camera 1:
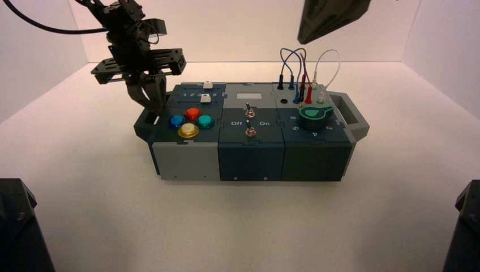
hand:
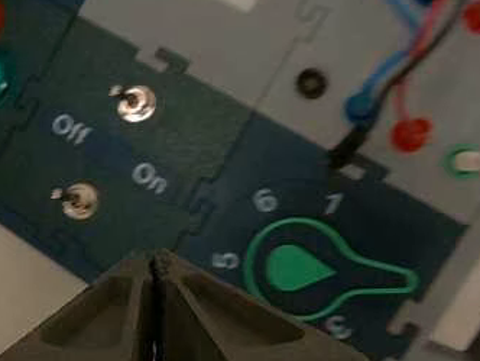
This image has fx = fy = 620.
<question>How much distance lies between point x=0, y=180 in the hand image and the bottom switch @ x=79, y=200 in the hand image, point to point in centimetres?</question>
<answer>Roughly 4.4cm in a straight line.</answer>
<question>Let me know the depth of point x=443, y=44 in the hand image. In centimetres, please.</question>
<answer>Depth: 27.5cm.</answer>
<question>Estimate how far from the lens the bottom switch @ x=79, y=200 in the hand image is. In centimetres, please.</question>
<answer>The depth is 28.9cm.</answer>
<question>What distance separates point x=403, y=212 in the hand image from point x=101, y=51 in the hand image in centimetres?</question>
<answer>Close to 15.4cm.</answer>
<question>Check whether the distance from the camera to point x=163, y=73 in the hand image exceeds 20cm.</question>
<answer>Yes</answer>
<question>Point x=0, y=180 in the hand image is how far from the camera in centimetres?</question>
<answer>Close to 29.4cm.</answer>
